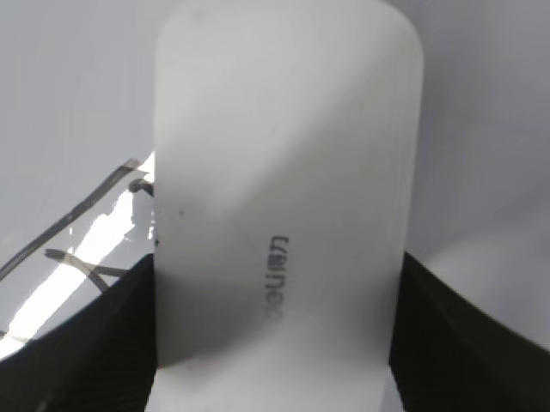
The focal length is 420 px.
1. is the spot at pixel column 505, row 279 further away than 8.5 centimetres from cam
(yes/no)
Yes
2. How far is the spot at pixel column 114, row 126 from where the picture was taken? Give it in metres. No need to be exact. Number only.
0.13
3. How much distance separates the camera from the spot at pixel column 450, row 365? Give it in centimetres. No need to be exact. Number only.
8
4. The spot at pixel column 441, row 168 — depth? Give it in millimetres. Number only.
138
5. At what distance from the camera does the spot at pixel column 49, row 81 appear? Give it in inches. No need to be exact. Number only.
5
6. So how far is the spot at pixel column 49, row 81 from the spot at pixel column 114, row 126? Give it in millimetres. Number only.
23
